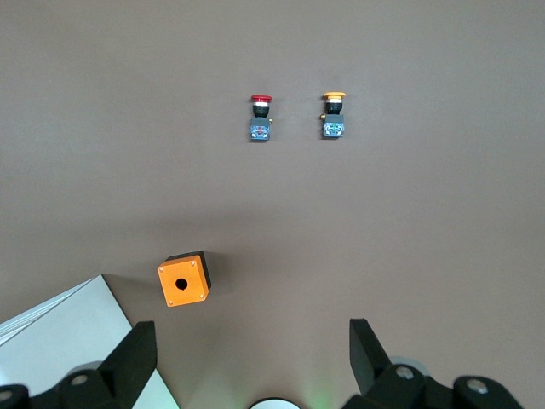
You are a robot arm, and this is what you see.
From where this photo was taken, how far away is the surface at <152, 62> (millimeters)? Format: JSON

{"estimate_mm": 589}

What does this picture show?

It shows a few small parts and an orange and black box on a plain grey-brown surface, with dark gripper fingers at the bottom edge.

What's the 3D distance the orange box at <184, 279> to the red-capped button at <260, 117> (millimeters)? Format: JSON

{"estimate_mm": 323}

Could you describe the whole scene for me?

A plain grey-brown surface holds two small capped parts with blue bases, one red-topped and one yellow-topped, near the top of the view. Lower down on the left is an orange and black box with a round hole, close to some white, flat-sided material. Black gripper fingers reach in from the bottom corners.

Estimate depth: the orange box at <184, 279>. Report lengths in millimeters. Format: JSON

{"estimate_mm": 601}

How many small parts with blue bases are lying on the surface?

There are two.

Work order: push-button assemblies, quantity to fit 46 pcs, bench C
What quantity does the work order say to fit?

46 pcs

